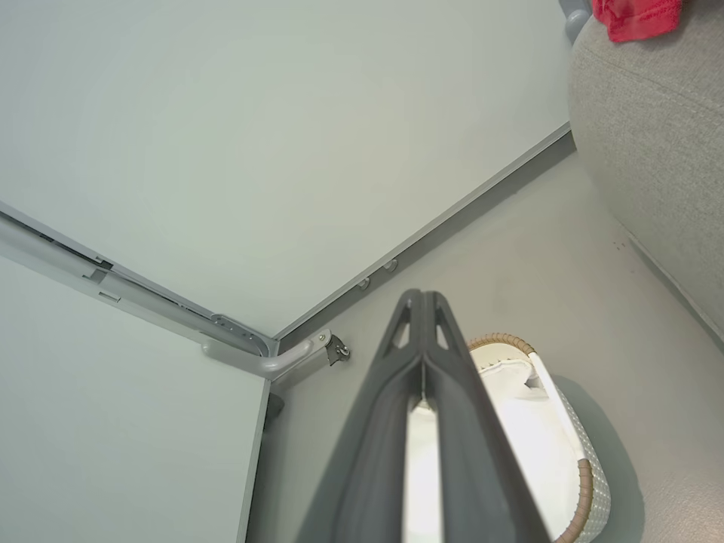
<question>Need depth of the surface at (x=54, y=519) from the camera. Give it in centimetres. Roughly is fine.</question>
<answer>The depth is 54cm.</answer>
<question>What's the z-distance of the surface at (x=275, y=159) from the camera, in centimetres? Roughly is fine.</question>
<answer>The camera is 70cm from the surface at (x=275, y=159).</answer>
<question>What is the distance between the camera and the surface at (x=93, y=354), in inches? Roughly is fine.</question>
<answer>Its depth is about 27in.</answer>
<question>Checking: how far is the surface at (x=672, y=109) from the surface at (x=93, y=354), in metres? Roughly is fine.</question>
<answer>Estimated: 0.86m.</answer>
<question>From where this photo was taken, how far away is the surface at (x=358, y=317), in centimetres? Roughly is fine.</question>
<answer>Somewhere near 93cm.</answer>
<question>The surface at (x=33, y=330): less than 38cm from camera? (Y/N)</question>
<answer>N</answer>
